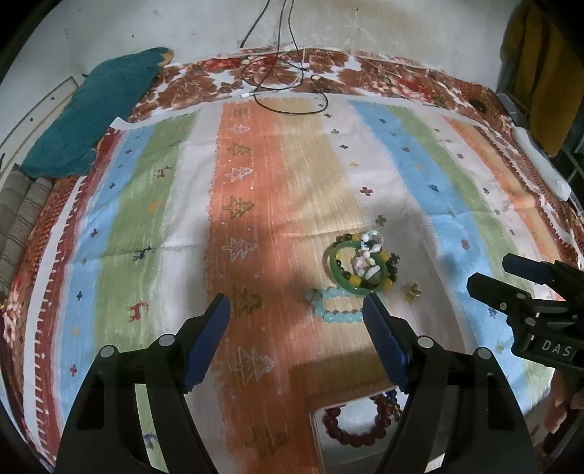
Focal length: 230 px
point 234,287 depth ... 24 cm.
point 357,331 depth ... 22 cm.
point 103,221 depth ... 28 cm.
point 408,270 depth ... 26 cm.
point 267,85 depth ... 52 cm.
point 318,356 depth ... 21 cm.
